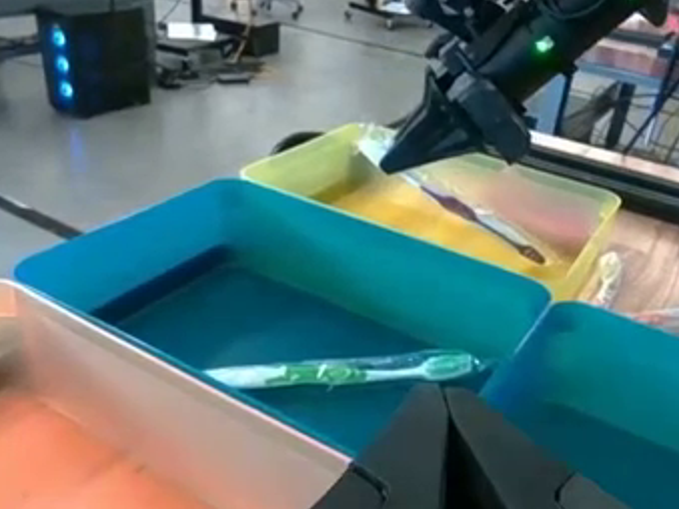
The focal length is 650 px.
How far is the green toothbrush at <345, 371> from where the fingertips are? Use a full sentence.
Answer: Measured at the fingertips, my distance to the green toothbrush at <345, 371> is 28.3 cm.
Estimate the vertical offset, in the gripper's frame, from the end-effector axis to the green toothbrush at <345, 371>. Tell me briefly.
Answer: Go 11.1 cm down.
